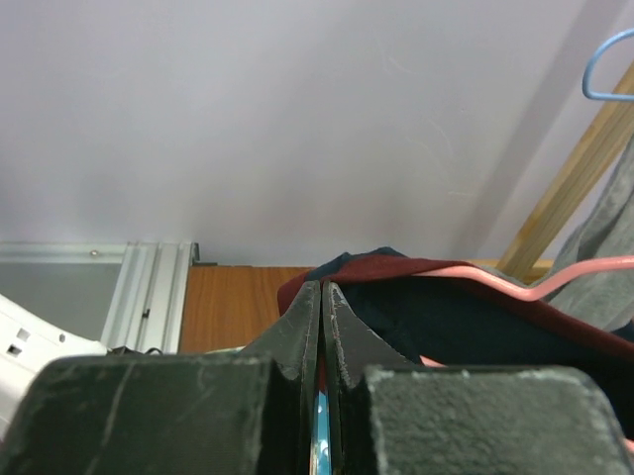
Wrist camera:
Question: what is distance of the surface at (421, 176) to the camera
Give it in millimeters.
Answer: 558

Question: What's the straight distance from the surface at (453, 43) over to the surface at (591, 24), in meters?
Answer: 0.164

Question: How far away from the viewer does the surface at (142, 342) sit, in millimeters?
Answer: 460

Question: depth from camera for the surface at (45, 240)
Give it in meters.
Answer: 0.541

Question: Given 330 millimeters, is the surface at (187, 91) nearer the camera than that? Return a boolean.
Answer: False

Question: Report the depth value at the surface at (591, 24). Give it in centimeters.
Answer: 44.1

